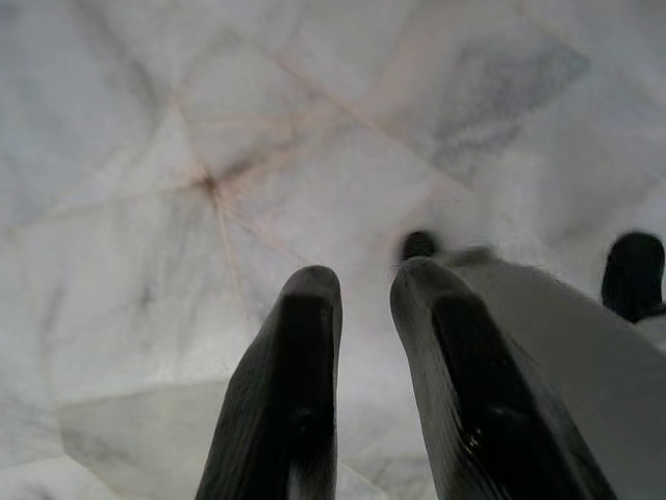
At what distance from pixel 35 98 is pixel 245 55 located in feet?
1.48

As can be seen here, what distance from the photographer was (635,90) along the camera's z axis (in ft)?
1.98

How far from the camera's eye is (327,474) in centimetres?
7.0

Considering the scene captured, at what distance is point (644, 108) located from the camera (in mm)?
604

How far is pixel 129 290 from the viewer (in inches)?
28.32

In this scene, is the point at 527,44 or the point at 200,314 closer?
the point at 527,44

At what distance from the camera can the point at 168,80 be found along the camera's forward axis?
69.4 cm

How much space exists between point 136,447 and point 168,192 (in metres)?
0.45

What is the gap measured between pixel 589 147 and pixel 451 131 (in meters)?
0.20

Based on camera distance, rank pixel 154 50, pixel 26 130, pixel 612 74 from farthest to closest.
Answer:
pixel 26 130 → pixel 154 50 → pixel 612 74

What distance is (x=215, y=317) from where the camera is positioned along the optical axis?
699 millimetres

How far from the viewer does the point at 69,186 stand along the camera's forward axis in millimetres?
755

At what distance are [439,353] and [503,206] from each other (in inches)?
24.39

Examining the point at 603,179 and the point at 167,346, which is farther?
the point at 167,346

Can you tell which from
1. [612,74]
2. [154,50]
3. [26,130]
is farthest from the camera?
[26,130]

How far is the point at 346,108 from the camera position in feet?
2.14

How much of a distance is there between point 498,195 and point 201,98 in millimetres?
490

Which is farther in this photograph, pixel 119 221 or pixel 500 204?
pixel 119 221

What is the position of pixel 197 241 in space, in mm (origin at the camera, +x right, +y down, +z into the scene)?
(-227, -14, 696)

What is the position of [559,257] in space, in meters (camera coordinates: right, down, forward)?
(0.332, 0.012, 0.628)

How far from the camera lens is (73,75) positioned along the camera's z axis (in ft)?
2.54

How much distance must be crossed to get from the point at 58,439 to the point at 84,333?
20.4 cm

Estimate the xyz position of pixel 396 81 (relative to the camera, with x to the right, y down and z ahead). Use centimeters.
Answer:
(9.3, -25.4, 64.2)
